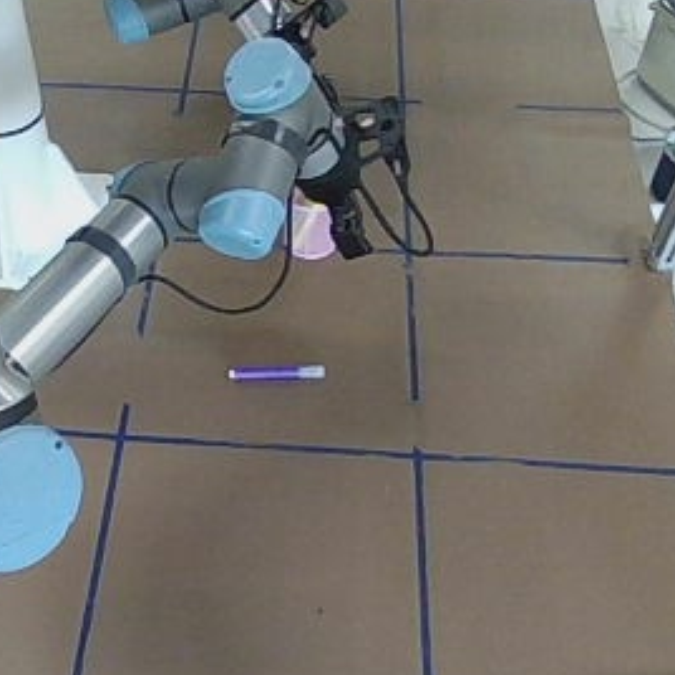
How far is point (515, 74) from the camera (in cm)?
176.8
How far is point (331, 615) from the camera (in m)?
1.106
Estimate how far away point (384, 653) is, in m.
1.077
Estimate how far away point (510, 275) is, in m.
1.447
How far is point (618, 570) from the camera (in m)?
1.141
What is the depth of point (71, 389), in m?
1.307
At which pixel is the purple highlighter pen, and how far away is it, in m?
(293, 374), 1.318 m
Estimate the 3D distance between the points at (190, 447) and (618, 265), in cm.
74.3
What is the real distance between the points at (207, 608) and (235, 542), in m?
0.097
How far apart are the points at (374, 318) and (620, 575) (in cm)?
51.0
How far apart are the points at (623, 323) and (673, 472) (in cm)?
27.3
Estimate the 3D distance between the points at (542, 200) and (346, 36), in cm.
56.9
